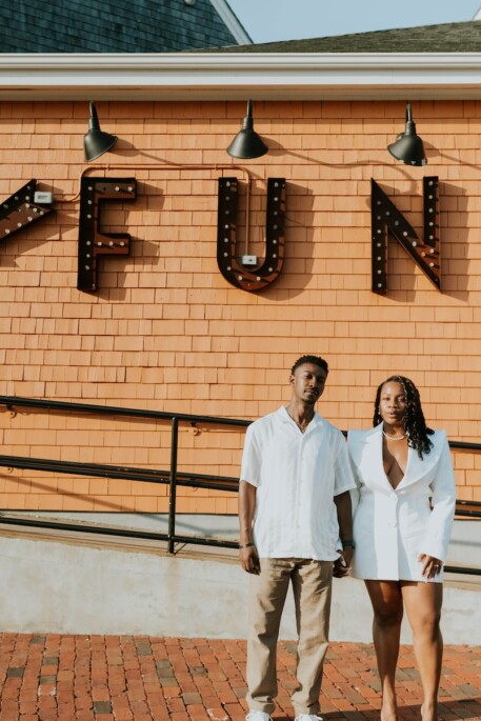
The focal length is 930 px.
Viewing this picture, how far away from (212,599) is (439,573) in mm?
2183

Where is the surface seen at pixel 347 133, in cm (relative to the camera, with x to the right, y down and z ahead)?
(86, -182, 735)

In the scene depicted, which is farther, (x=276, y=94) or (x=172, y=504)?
(x=276, y=94)

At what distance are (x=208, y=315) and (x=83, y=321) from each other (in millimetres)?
991

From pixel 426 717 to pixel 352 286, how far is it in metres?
3.67

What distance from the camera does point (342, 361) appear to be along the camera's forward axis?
7.24 metres

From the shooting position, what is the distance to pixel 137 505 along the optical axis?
23.9ft

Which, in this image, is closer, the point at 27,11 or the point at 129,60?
the point at 129,60

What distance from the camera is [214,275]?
7343 millimetres

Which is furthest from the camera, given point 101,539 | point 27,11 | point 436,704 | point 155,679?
point 27,11

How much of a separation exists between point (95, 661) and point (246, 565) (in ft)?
5.62

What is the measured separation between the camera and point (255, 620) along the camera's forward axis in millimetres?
4392

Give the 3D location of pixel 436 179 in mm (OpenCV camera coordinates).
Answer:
(1534, -1419, 7219)

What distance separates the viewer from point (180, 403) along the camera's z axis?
7.29 m

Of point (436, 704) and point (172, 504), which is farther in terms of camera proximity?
point (172, 504)

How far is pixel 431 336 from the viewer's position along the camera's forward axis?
23.7ft

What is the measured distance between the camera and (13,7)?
14.5 metres

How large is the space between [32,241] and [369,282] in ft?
8.88

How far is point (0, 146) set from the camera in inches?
294

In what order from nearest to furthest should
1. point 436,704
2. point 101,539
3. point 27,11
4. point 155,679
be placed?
point 436,704 → point 155,679 → point 101,539 → point 27,11

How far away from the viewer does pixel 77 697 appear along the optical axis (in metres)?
4.96

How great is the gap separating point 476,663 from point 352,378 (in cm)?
236

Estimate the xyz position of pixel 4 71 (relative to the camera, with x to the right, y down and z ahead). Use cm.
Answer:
(-184, -226, 716)
